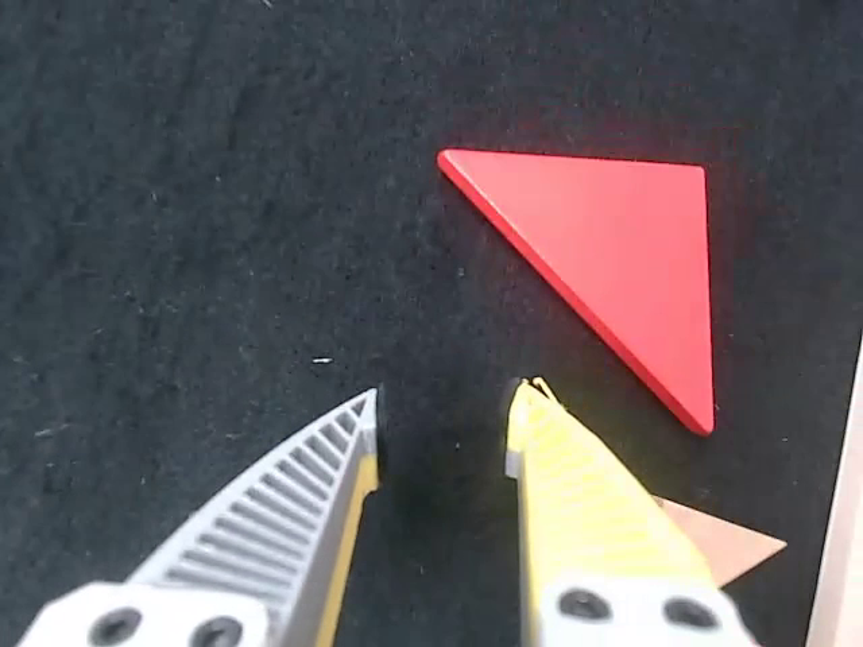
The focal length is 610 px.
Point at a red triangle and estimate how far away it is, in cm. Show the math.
Location: (607, 258)
Endpoints: (565, 301), (703, 168)
Span in pixels = sqrt((703 - 565)^2 + (301 - 168)^2) = 192 px
Real span: about 5.1 cm
Depth = focal length * real span / span in pixels = 610 * 5.1 / 192 = 16.2 cm
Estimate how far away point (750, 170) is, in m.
0.167
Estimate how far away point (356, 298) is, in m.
0.151
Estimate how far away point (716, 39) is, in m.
0.170
